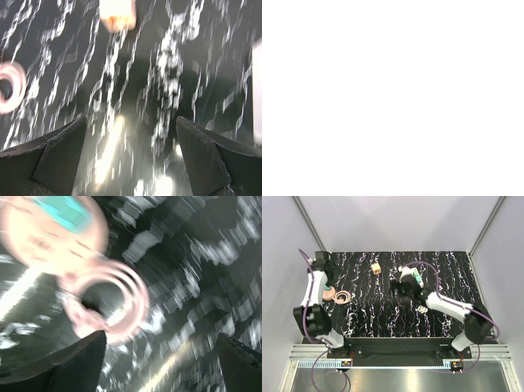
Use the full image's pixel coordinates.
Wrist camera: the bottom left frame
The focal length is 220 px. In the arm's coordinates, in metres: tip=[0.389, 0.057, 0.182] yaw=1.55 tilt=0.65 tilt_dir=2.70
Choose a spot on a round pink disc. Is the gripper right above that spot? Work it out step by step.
Round pink disc: at (51, 224)
Going straight down, the gripper lands at: (126, 290)
Gap right in the picture ≈ -0.081 m
Gap up in the picture ≈ 0.081 m
Picture right, in the arm's axes = (cos(yaw), sin(yaw)) = (cos(1.55), sin(1.55)) = (0.021, 1.000)
Picture up, in the arm's axes = (-sin(yaw), cos(yaw)) = (-1.000, 0.021)
Move = gap right × picture right + gap up × picture up = -0.081 × (0.021, 1.000) + 0.081 × (-1.000, 0.021) = (-0.083, -0.079) m
Target = tip + move = (0.389, 0.057) + (-0.083, -0.079) = (0.306, -0.022) m
Length of the move = √((-0.083)² + (-0.079)²) = 0.115 m
Lined up (within 0.02 m)? 0.115 ≥ 0.02, so no
